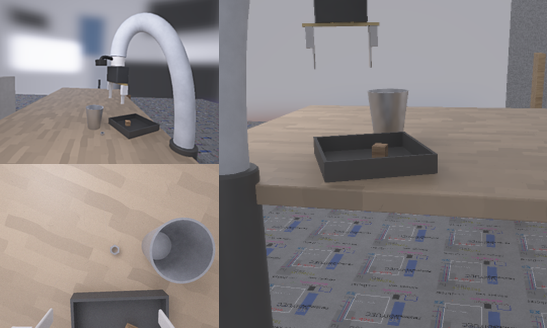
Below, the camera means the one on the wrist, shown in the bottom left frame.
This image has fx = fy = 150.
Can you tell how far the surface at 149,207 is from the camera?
278mm
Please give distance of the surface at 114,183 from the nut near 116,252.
123mm
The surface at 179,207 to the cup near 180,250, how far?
82mm
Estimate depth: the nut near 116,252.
274mm
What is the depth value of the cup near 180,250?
253mm
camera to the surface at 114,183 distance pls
274mm
